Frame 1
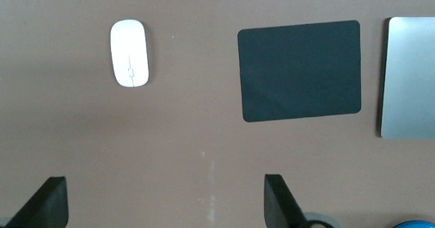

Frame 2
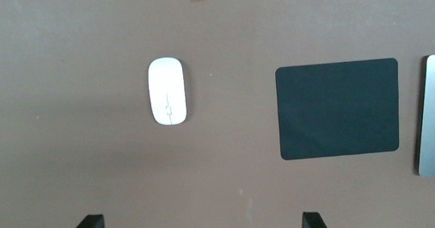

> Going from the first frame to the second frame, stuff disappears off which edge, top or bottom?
Bottom
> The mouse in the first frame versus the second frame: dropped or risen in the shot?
Risen
